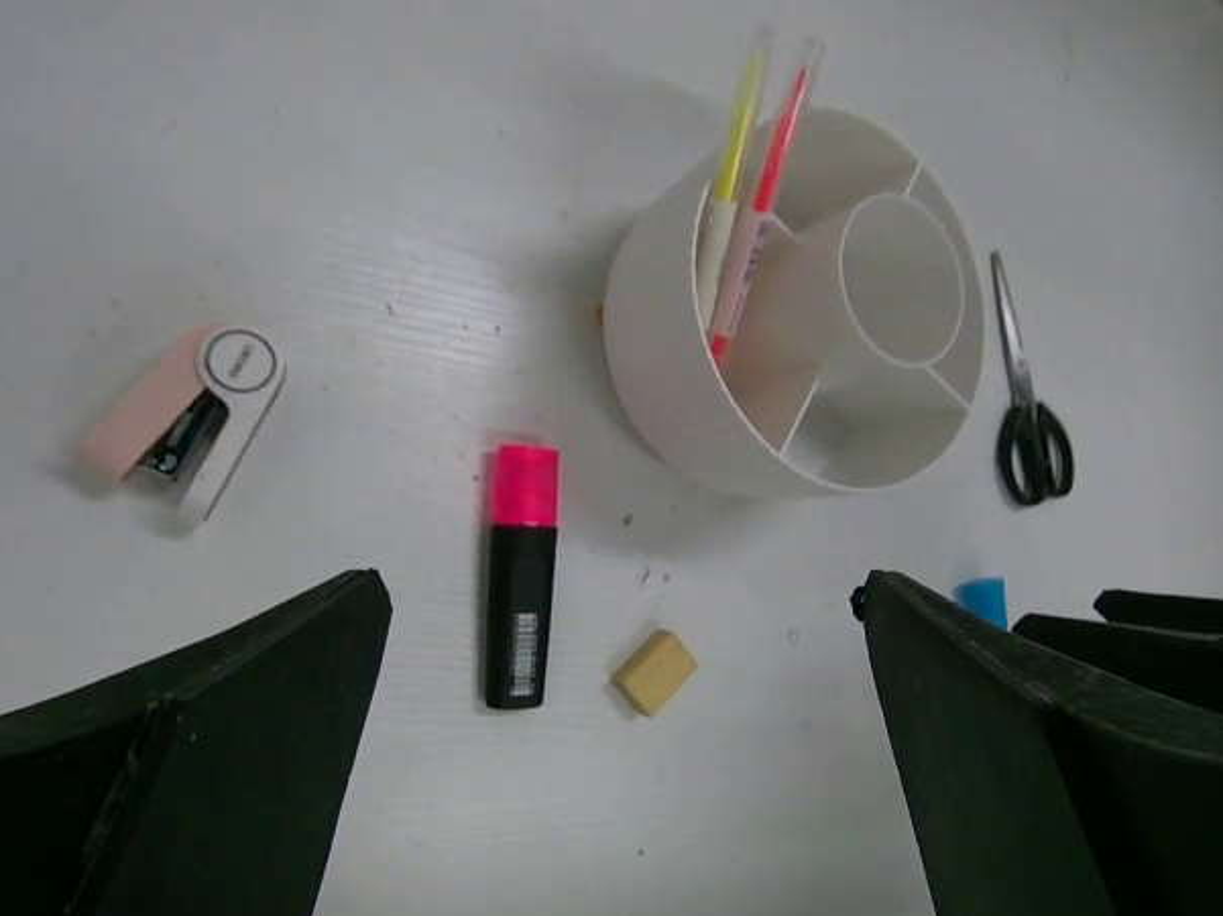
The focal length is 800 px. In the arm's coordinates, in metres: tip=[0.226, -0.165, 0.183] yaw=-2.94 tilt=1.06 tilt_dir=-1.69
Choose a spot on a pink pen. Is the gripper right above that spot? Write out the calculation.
Pink pen: at (751, 224)
Spot straight below the gripper: (413, 581)
Gap right in the image ~ 0.091 m
Gap up in the image ~ 0.121 m
Image right, in the arm's axes = (cos(yaw), sin(yaw)) = (cos(-2.94), sin(-2.94)) = (-0.980, -0.200)
Image up, in the arm's axes = (-sin(yaw), cos(yaw)) = (0.200, -0.980)
Move = gap right * image right + gap up * image up = 0.091 * (-0.980, -0.200) + 0.121 * (0.200, -0.980) = (-0.065, -0.137) m
Goal = tip + move = (0.226, -0.165) + (-0.065, -0.137) = (0.161, -0.302) m
Distance to move = sqrt((-0.065)**2 + (-0.137)**2) = 0.152 m
Lined up (within 0.02 m)? 0.152 >= 0.02, so no
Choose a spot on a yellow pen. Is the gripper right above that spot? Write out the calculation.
Yellow pen: at (723, 194)
Spot straight below the gripper: (413, 581)
Gap right in the image ~ 0.080 m
Gap up in the image ~ 0.130 m
Image right, in the arm's axes = (cos(yaw), sin(yaw)) = (cos(-2.94), sin(-2.94)) = (-0.980, -0.200)
Image up, in the arm's axes = (-sin(yaw), cos(yaw)) = (0.200, -0.980)
Move = gap right * image right + gap up * image up = 0.080 * (-0.980, -0.200) + 0.130 * (0.200, -0.980) = (-0.052, -0.143) m
Goal = tip + move = (0.226, -0.165) + (-0.052, -0.143) = (0.174, -0.308) m
Distance to move = sqrt((-0.052)**2 + (-0.143)**2) = 0.152 m
Lined up (within 0.02 m)? 0.152 >= 0.02, so no
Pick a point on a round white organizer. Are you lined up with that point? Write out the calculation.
Round white organizer: at (819, 365)
Spot straight below the gripper: (413, 581)
Gap right in the image ~ 0.122 m
Gap up in the image ~ 0.076 m
Image right, in the arm's axes = (cos(yaw), sin(yaw)) = (cos(-2.94), sin(-2.94)) = (-0.980, -0.200)
Image up, in the arm's axes = (-sin(yaw), cos(yaw)) = (0.200, -0.980)
Move = gap right * image right + gap up * image up = 0.122 * (-0.980, -0.200) + 0.076 * (0.200, -0.980) = (-0.104, -0.099) m
Goal = tip + move = (0.226, -0.165) + (-0.104, -0.099) = (0.122, -0.264) m
Distance to move = sqrt((-0.104)**2 + (-0.099)**2) = 0.144 m
Lined up (within 0.02 m)? 0.144 >= 0.02, so no
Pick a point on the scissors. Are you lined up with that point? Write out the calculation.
Scissors: at (1036, 456)
Spot straight below the gripper: (413, 581)
Gap right in the image ~ 0.369 m
Gap up in the image ~ 0.069 m
Image right, in the arm's axes = (cos(yaw), sin(yaw)) = (cos(-2.94), sin(-2.94)) = (-0.980, -0.200)
Image up, in the arm's axes = (-sin(yaw), cos(yaw)) = (0.200, -0.980)
Move = gap right * image right + gap up * image up = 0.369 * (-0.980, -0.200) + 0.069 * (0.200, -0.980) = (-0.348, -0.141) m
Goal = tip + move = (0.226, -0.165) + (-0.348, -0.141) = (-0.122, -0.306) m
Distance to move = sqrt((-0.348)**2 + (-0.141)**2) = 0.375 m
Lined up (within 0.02 m)? 0.375 >= 0.02, so no
